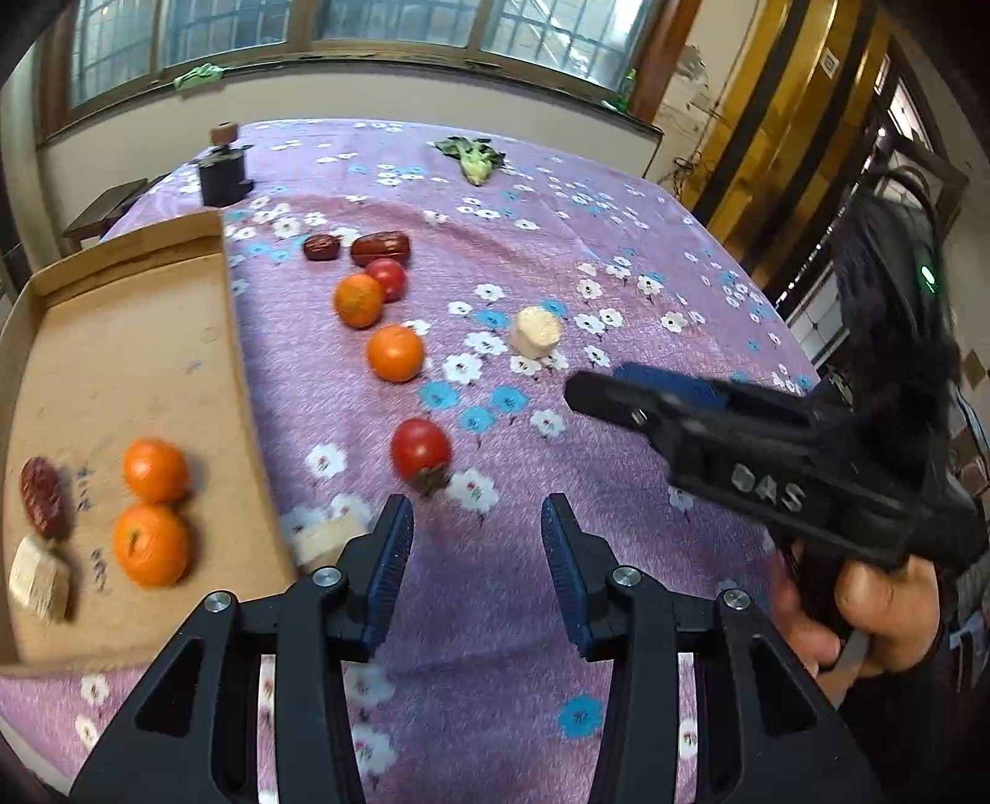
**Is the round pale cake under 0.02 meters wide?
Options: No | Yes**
No

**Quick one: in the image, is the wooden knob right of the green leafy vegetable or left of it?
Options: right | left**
left

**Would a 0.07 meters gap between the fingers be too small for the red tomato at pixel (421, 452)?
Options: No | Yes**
No

